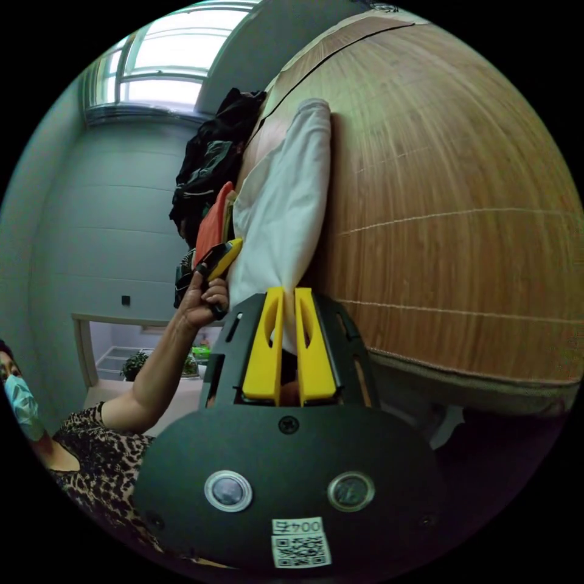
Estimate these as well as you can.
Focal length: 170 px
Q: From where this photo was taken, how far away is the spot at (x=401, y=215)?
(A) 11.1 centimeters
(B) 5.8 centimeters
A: (A) 11.1 centimeters
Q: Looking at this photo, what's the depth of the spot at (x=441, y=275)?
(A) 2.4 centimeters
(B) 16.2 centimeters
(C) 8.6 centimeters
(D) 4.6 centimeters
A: (C) 8.6 centimeters
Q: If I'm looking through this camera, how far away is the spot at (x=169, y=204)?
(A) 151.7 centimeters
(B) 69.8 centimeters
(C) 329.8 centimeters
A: (A) 151.7 centimeters
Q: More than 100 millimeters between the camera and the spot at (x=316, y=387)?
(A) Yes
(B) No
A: (B) No
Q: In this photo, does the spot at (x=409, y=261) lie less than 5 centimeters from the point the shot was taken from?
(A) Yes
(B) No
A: (B) No
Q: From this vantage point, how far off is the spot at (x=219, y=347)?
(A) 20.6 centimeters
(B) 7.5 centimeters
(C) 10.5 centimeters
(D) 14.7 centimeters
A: (B) 7.5 centimeters
